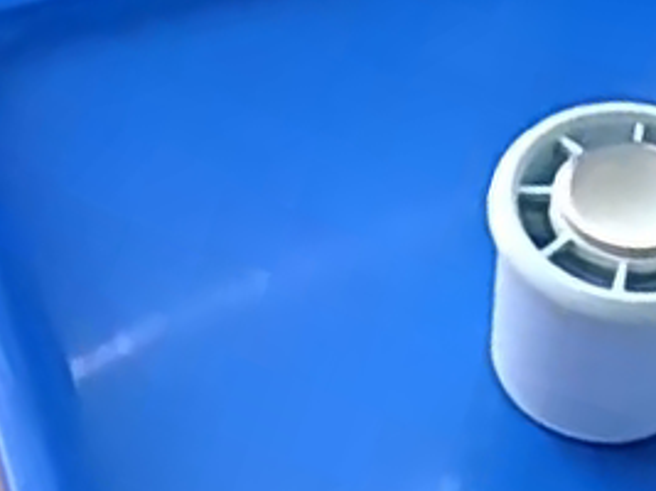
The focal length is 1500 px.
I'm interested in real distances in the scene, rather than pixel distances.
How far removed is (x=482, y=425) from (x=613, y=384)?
0.031m

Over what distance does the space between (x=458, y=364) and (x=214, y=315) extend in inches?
2.34

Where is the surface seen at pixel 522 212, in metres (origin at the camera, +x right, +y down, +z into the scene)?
(0.040, -0.007, 0.312)

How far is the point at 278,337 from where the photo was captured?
13.99 inches

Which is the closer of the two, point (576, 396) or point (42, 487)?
point (42, 487)

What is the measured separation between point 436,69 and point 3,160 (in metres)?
0.127

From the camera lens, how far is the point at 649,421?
0.339m

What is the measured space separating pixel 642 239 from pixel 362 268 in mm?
93

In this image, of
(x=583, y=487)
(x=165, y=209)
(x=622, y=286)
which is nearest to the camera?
(x=622, y=286)

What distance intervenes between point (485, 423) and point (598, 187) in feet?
0.215

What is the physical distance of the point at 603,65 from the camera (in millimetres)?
425

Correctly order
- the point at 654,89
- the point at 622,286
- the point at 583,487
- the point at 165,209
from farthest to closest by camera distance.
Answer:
the point at 654,89, the point at 165,209, the point at 583,487, the point at 622,286

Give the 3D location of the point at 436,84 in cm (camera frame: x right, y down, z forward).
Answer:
(3.0, -4.5, 42.3)

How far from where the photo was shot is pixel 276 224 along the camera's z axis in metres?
0.388

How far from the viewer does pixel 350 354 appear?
355 mm

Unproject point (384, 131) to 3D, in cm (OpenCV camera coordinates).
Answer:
(1.6, -3.1, 41.4)

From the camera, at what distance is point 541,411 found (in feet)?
1.122

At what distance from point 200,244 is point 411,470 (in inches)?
3.24

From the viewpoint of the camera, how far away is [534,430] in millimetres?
344

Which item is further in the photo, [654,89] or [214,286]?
[654,89]

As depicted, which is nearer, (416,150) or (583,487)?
(583,487)

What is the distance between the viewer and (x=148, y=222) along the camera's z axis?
375 mm

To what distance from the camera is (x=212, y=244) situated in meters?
0.377
